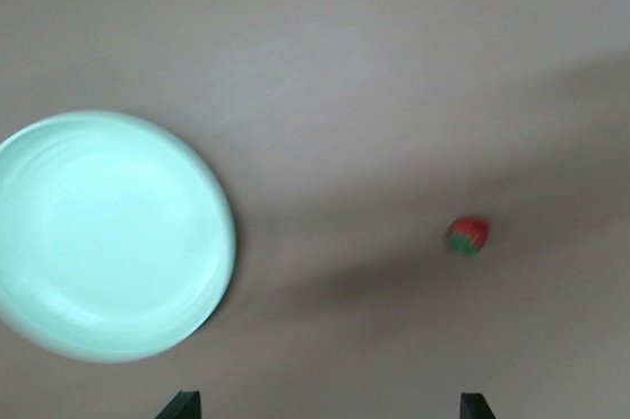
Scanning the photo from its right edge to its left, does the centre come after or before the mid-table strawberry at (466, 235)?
after

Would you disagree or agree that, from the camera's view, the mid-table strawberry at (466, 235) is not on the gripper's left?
agree

